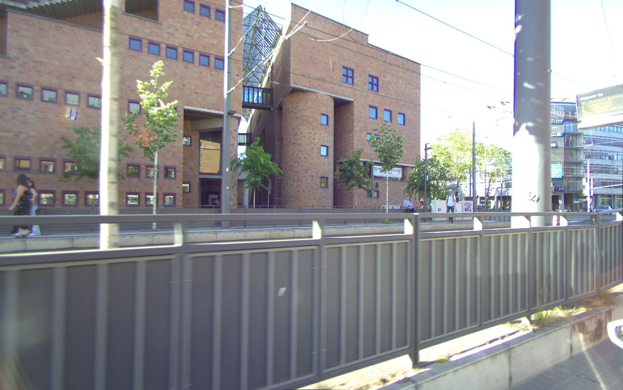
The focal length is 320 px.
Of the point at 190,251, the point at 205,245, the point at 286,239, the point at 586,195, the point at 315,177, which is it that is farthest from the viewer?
the point at 586,195

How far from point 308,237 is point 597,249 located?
8796 mm

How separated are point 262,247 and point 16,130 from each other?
20901 millimetres

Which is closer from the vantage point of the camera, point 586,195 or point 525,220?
point 525,220

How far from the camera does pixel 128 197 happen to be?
23.0 metres

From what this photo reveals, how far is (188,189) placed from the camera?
28.3 m

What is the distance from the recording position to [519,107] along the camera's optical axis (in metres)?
3.35

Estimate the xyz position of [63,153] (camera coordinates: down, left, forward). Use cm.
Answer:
(-273, 1647, 2097)

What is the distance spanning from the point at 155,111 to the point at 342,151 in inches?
1151

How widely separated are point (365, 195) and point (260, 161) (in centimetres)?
1751

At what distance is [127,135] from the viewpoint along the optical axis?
74.9 feet

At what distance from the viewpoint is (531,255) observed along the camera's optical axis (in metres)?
2.89

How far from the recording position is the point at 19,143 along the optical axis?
19.9 meters

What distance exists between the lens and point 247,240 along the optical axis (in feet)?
36.2

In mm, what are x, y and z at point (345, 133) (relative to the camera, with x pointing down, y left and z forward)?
(-7377, -3741, 38504)

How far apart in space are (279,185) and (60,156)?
2010 cm

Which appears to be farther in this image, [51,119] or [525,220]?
[51,119]

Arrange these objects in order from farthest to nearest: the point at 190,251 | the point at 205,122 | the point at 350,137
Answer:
1. the point at 350,137
2. the point at 205,122
3. the point at 190,251

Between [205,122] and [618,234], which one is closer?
[618,234]

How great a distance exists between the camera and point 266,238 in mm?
11666

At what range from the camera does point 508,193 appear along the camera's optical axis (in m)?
3.42

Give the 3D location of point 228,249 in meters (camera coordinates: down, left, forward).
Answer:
(1.26, 2.15, 8.02)

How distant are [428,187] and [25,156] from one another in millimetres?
34414
